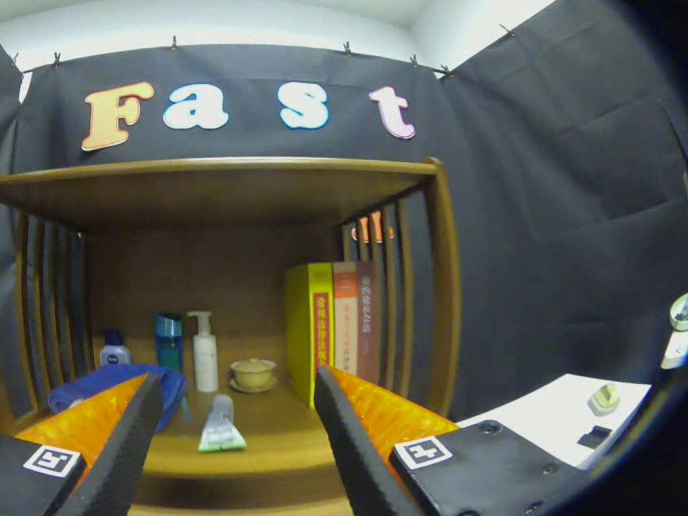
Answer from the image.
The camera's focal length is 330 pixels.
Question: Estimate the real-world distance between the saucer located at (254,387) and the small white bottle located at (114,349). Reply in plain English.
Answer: Roughly 28.2 cm.

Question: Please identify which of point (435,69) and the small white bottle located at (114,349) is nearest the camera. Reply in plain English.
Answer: The small white bottle located at (114,349) is the nearer one.

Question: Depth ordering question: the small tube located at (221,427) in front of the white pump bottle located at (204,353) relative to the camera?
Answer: yes

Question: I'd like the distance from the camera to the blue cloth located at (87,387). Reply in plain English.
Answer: Roughly 33.8 cm.

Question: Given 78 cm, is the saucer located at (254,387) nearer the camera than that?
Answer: yes

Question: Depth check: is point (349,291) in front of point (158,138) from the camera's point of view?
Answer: yes

